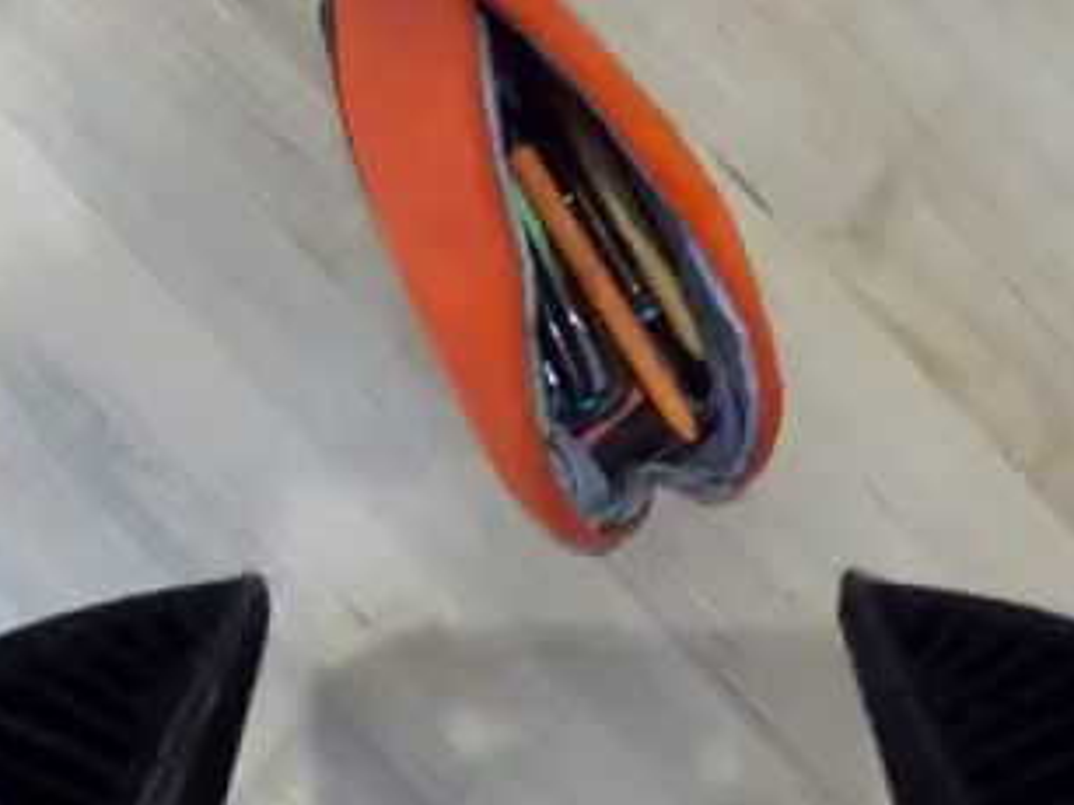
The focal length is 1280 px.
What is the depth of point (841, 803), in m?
0.461
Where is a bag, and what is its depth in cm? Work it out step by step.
Position in the image: (540, 194)
Edges: (401, 265), (674, 129)
Apparent size = sqrt((674 - 401)^2 + (265 - 129)^2) = 305 px
Real size ≈ 9.5 cm
Depth = focal length * real size / apparent size = 1280 * 9.5 / 305 = 39.9 cm
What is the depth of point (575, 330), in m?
0.434
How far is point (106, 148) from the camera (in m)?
0.459
